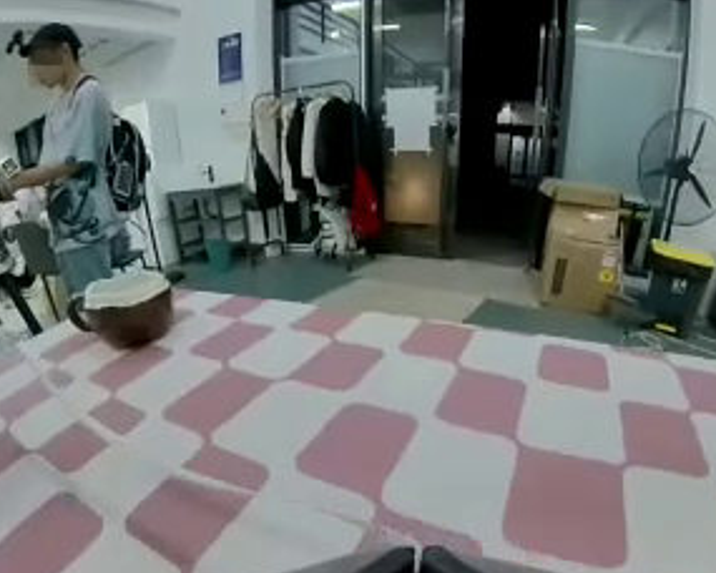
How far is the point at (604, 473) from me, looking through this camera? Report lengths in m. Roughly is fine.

0.19 meters, roughly.

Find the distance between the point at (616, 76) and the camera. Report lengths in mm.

2427 millimeters or so.

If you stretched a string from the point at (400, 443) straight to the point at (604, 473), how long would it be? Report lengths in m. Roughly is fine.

Straight line: 0.14 meters.

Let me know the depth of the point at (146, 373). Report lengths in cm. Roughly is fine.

Depth: 36 centimeters.

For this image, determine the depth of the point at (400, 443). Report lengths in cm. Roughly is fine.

That's 24 centimeters.

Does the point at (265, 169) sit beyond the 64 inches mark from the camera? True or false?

true

